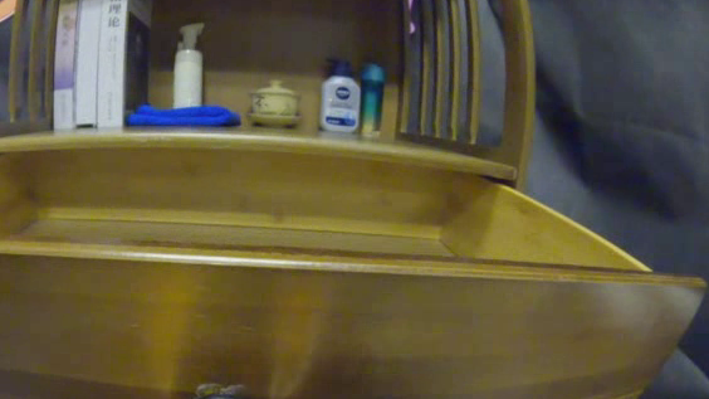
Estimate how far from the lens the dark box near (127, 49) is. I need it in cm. 44.7 centimeters
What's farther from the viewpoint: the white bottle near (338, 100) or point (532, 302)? the white bottle near (338, 100)
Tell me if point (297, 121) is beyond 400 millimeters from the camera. yep
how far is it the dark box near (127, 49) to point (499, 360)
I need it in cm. 55.2 centimeters
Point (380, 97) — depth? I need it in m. 0.672 meters
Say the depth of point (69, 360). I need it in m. 0.100 meters
